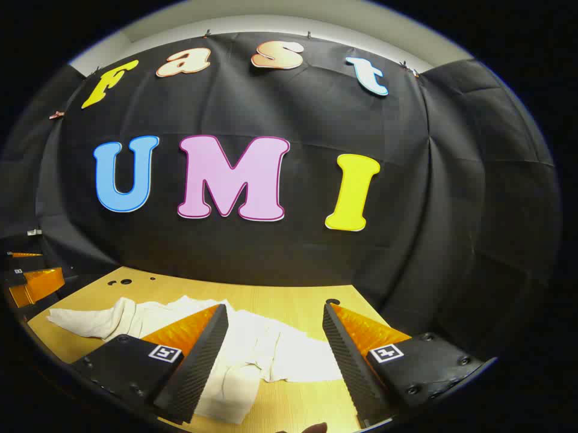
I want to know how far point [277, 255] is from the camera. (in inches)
26.6
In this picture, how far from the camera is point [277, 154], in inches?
22.8
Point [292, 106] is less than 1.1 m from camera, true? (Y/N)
Y
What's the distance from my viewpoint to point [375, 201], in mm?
677
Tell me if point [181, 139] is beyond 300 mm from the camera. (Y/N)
Y
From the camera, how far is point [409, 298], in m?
0.627
